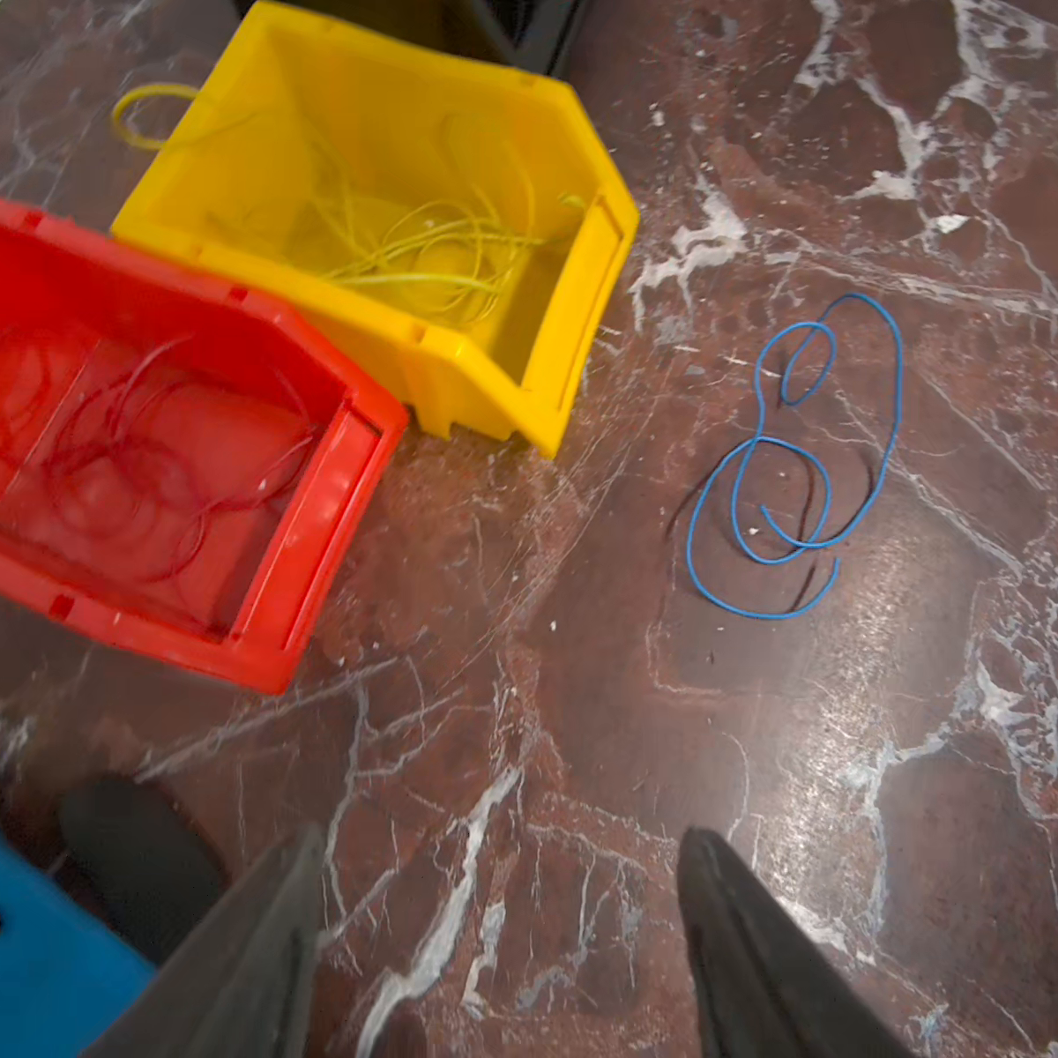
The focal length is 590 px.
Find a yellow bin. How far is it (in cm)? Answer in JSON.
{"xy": [391, 182], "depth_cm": 30.5}
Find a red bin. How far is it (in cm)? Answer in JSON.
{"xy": [79, 416], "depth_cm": 28.5}
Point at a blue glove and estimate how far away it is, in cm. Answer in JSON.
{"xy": [50, 975], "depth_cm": 19.9}
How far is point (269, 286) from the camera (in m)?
0.21
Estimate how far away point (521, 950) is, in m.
0.22
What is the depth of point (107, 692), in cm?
25.3
